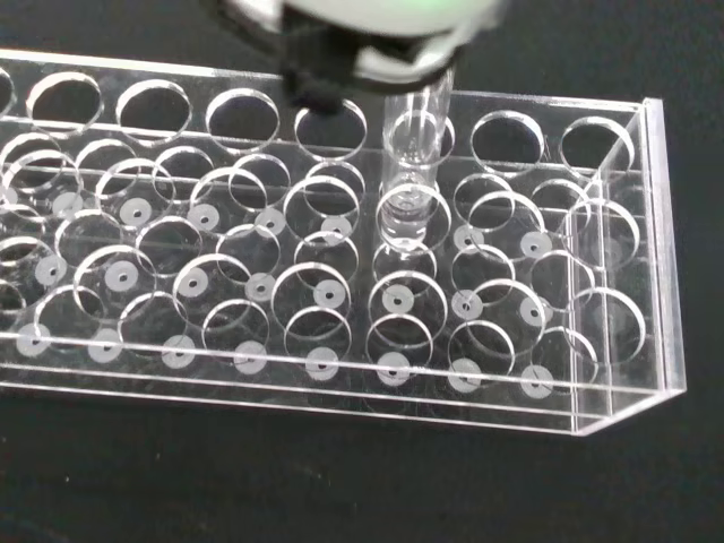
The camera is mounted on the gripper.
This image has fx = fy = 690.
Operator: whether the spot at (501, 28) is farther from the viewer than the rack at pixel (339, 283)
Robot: yes
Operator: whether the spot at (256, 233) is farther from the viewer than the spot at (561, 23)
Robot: no
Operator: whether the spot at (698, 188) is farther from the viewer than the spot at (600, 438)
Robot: yes
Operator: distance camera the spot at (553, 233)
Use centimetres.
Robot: 25.2 cm from the camera.
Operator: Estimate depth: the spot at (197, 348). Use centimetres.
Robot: Its depth is about 23.0 cm.
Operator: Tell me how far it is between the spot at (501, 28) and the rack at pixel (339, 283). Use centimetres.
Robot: roughly 13.3 cm
